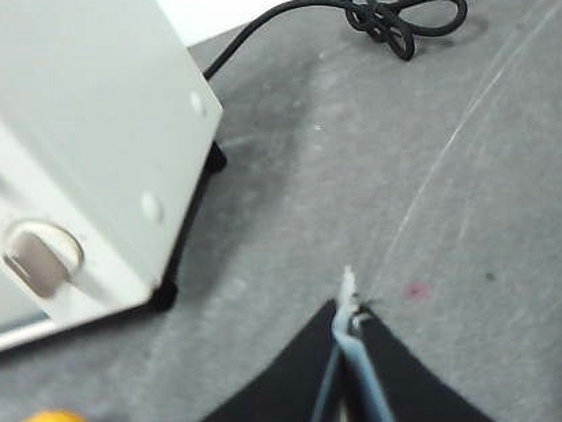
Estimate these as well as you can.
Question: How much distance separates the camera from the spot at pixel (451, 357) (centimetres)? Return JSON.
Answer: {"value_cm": 25.0}

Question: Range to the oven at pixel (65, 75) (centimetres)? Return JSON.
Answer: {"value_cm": 31.8}

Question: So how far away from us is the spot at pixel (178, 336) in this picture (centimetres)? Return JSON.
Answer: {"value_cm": 34.7}

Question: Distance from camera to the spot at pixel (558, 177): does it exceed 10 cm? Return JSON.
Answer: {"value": true}

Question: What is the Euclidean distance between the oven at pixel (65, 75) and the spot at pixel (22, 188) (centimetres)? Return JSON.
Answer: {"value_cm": 6.2}

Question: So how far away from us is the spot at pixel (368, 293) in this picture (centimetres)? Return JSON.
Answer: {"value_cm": 30.3}

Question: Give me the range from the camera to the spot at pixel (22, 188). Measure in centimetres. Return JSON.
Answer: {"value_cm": 29.6}

